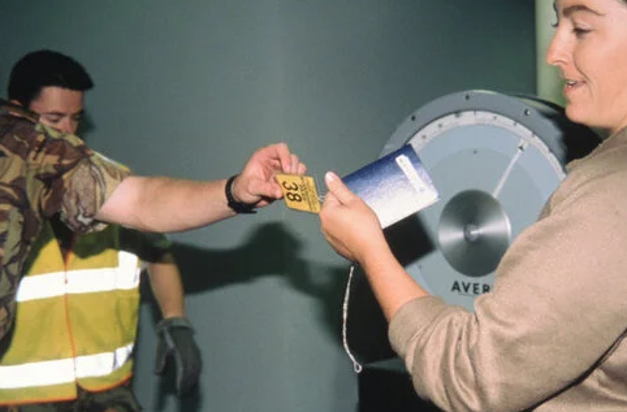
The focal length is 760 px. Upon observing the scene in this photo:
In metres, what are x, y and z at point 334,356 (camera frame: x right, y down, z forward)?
(0.10, 0.69, 3.48)

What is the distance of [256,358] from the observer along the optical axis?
11.1 ft

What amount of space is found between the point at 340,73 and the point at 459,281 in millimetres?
2039

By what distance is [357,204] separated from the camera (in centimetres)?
120

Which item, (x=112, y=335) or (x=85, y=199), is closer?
(x=85, y=199)

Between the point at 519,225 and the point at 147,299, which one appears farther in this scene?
the point at 147,299

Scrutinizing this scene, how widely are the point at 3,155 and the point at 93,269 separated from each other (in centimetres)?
70

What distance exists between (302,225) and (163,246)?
0.93 m

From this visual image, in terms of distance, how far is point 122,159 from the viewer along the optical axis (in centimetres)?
388

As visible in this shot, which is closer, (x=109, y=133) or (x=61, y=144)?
(x=61, y=144)

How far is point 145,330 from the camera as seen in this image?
148 inches

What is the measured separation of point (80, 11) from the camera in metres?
4.04

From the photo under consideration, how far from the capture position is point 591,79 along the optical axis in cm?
105

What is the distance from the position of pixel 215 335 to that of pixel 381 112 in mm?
1328

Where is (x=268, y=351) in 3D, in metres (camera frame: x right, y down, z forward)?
(-0.20, 0.64, 3.33)

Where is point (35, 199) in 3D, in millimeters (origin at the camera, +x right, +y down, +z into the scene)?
(-661, -15, 1778)

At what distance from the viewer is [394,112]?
377 centimetres

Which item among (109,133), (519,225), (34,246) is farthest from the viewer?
(109,133)

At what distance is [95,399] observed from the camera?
2.25 m

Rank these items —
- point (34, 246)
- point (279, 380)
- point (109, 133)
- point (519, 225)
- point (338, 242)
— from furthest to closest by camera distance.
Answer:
point (109, 133) → point (279, 380) → point (34, 246) → point (519, 225) → point (338, 242)

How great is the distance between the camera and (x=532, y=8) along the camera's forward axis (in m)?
4.56

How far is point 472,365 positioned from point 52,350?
1.65m

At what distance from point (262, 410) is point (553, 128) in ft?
7.45
